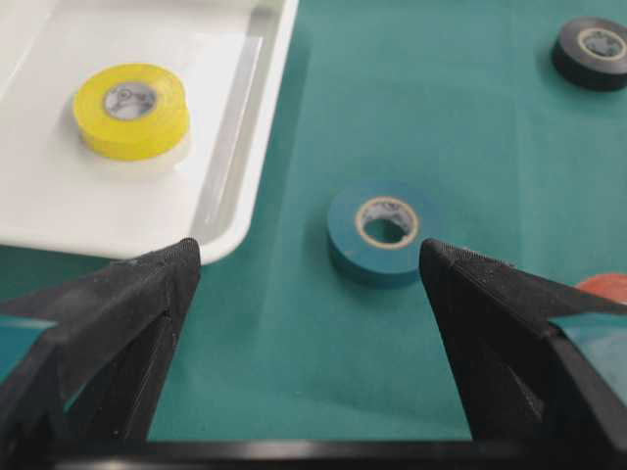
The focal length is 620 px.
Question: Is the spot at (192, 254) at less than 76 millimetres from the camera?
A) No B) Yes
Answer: A)

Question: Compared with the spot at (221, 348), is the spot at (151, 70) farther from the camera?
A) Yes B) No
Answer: A)

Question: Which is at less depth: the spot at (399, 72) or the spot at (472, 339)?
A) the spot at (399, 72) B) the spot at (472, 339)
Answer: B)

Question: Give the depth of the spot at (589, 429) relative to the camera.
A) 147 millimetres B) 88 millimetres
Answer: B)

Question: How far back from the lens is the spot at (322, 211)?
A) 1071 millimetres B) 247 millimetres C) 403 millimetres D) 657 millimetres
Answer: C)

